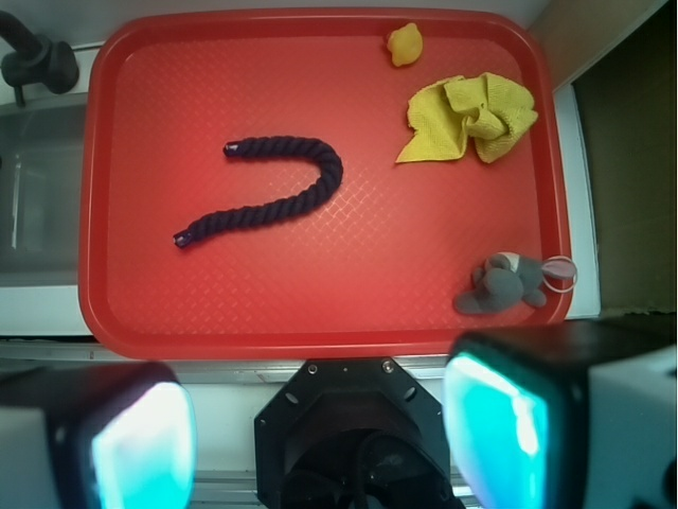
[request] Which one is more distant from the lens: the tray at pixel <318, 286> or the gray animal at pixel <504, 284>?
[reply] the tray
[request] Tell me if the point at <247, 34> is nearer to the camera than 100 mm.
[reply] no
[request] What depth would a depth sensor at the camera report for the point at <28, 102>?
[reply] around 302 mm
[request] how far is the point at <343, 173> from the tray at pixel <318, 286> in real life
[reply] around 100 mm
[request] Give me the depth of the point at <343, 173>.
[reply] around 301 mm
